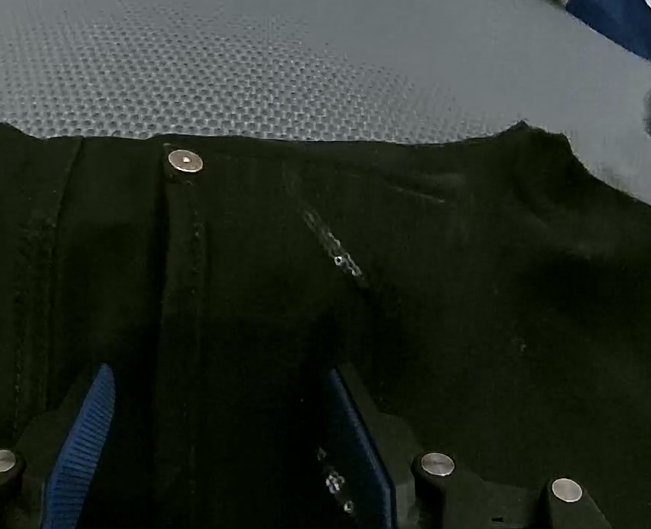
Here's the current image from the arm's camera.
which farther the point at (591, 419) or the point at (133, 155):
the point at (591, 419)
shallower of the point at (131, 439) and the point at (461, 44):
the point at (131, 439)
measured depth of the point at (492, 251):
0.177m
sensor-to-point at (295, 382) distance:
0.125m
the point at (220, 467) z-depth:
0.108m
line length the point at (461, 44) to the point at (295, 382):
0.287m
